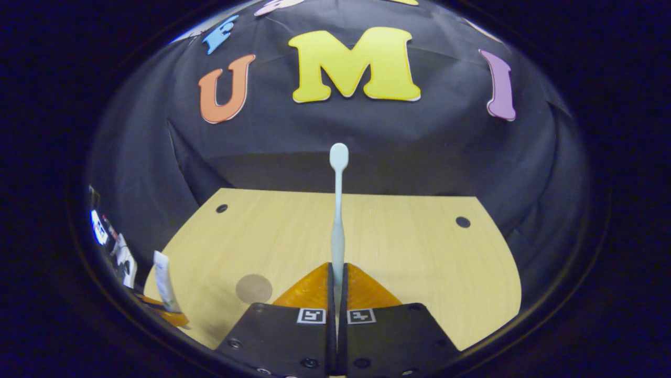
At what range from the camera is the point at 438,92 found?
0.296 metres

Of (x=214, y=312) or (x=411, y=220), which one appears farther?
(x=411, y=220)

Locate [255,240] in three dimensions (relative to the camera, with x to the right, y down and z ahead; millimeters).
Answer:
(-217, 112, 440)

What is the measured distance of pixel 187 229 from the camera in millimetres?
497

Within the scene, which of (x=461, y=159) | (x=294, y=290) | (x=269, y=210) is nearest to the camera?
(x=294, y=290)

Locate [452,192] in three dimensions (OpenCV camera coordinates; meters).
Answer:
(0.422, -0.049, 0.500)

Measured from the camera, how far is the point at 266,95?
407 millimetres

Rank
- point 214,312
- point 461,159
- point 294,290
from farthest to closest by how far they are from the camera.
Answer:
point 461,159 > point 214,312 > point 294,290

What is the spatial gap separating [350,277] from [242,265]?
365 millimetres

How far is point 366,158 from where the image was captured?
0.485 metres

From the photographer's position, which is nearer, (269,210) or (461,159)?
(461,159)

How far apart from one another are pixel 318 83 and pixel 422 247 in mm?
553

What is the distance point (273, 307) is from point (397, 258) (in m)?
0.338

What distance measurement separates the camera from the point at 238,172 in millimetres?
622

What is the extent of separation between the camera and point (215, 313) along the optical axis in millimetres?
239

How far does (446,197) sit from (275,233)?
573 mm

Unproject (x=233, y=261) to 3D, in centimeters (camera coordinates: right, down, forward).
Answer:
(-26.1, 16.7, 37.5)

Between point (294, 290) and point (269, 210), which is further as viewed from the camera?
point (269, 210)

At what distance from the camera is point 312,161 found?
530 mm

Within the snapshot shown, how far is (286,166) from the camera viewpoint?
1.847 feet

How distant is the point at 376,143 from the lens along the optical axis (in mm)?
445

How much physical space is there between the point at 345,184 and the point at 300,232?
237 mm

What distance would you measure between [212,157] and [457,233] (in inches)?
37.26
